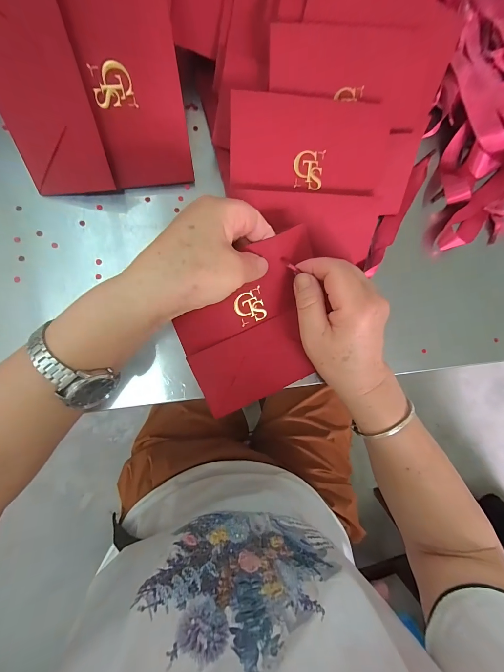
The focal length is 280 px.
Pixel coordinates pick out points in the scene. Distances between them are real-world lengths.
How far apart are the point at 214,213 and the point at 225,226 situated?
0.035ft

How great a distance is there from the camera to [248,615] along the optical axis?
0.20 metres

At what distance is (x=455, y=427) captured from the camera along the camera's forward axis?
120.6 cm

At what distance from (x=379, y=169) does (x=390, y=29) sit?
109 millimetres

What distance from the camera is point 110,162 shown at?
0.794 feet

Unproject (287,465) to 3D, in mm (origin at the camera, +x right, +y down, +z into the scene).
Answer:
(57, 207, 441)

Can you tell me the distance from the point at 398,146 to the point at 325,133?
72 millimetres

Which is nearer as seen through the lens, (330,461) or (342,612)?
(342,612)

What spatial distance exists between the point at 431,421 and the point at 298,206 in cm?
127.2

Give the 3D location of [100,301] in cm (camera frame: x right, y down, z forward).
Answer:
(-8.7, -2.0, 15.9)

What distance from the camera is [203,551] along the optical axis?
0.25 metres

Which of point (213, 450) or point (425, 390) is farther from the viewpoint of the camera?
point (425, 390)

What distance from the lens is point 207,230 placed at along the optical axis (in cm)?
17.3

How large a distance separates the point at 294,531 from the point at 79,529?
99.9 cm

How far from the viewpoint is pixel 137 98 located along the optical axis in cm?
22.5

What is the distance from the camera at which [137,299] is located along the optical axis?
0.16 metres

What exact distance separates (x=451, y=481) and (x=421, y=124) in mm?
326

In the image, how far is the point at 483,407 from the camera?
1260mm

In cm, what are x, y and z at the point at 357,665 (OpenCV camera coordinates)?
(6.4, 20.0, 16.8)

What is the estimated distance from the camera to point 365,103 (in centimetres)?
24.3

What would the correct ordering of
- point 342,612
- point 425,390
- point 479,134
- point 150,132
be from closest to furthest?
point 342,612 → point 150,132 → point 479,134 → point 425,390

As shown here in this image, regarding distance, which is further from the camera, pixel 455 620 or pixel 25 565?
pixel 25 565

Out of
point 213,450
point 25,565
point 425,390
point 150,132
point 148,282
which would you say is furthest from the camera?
point 425,390
